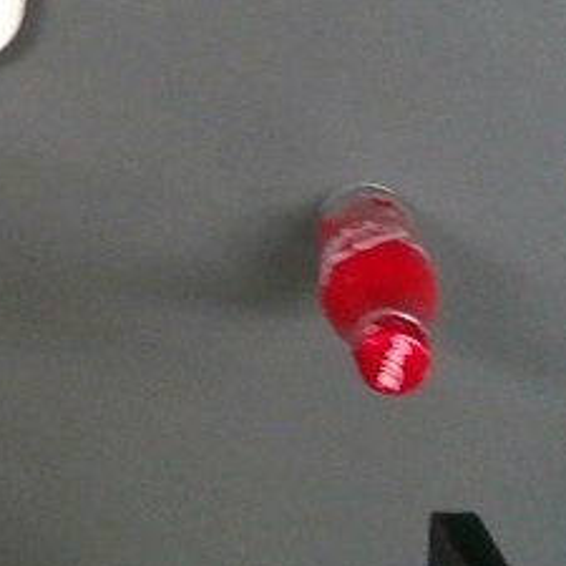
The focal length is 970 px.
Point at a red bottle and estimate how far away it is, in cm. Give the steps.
Position in the image: (378, 285)
Endpoints: (320, 291), (436, 286)
Apparent size = √((436 − 320)² + (291 − 286)²) = 116 px
Real size ≈ 4.9 cm
Depth = focal length × real size ÷ apparent size = 970 × 4.9 ÷ 116 = 41.0 cm
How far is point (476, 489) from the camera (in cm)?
57.3
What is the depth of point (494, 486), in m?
0.572
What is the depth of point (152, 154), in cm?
54.7
